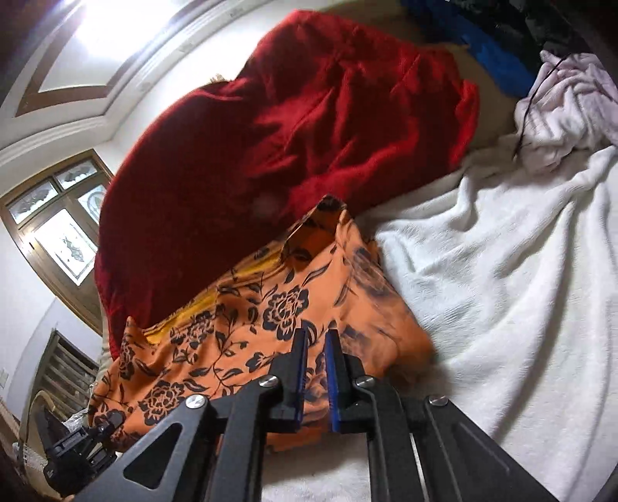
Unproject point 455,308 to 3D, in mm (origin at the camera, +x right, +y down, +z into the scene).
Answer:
(114, 29, 163)

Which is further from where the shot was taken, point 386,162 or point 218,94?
point 218,94

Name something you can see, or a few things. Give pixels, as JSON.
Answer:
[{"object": "pale lilac cloth", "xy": [572, 104]}]

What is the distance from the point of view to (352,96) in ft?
0.892

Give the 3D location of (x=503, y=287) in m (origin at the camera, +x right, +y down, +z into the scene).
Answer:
(0.149, 0.011, 0.141)

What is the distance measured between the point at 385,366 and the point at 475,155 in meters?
0.290

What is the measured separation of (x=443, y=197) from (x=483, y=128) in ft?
0.483

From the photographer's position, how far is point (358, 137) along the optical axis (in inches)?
11.21

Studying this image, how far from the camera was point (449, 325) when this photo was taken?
158 mm

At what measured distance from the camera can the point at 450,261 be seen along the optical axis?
19.2cm

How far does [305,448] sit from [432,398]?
14.6cm

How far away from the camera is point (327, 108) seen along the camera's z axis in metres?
0.296

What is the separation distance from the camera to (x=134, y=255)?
0.426 meters

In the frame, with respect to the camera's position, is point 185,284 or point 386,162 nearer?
point 386,162

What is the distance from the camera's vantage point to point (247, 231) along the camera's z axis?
355mm

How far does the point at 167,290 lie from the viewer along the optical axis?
0.401 m

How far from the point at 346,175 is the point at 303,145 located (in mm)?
94

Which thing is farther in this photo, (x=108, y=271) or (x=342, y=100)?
(x=108, y=271)
